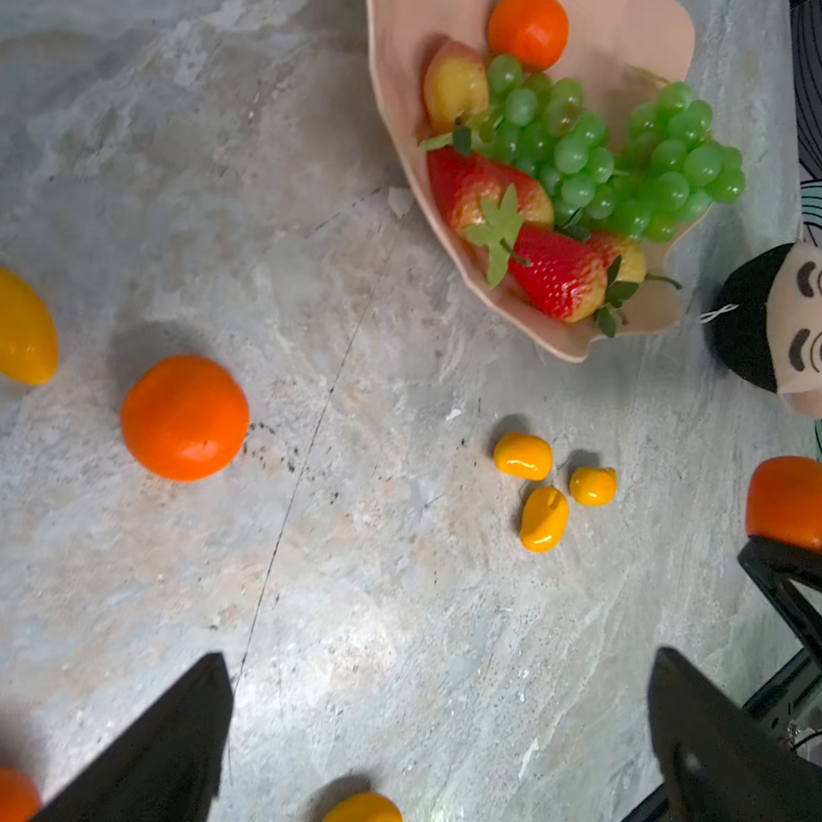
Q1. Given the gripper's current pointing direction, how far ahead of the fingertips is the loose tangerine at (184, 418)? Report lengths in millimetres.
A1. Estimated 90 mm.

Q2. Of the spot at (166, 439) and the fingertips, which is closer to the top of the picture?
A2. The spot at (166, 439) is closer to the top edge than the fingertips.

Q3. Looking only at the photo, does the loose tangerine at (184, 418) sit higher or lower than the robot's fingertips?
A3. In the photo, the loose tangerine at (184, 418) appears higher than the robot's fingertips.

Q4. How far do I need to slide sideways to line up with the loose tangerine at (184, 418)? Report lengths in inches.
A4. About 3.5 in left.

